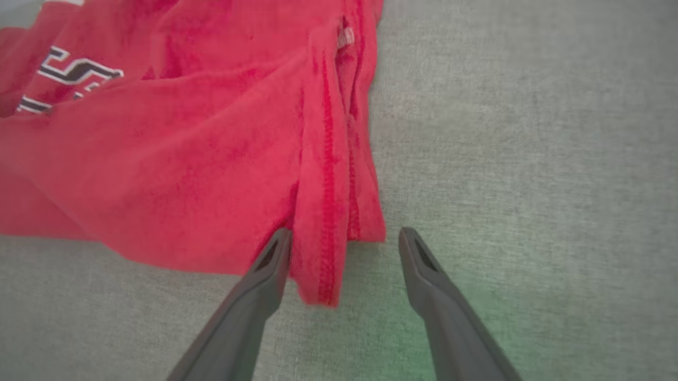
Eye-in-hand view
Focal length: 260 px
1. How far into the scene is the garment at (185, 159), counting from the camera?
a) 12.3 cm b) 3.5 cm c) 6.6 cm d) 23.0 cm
a
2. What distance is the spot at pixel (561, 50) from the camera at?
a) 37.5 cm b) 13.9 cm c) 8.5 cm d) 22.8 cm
b
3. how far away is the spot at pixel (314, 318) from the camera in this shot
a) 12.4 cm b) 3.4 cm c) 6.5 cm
a
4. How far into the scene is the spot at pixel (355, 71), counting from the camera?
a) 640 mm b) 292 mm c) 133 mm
c
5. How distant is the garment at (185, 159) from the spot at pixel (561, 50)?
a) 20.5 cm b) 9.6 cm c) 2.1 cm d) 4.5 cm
a
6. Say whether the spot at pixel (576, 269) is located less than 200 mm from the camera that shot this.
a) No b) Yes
b
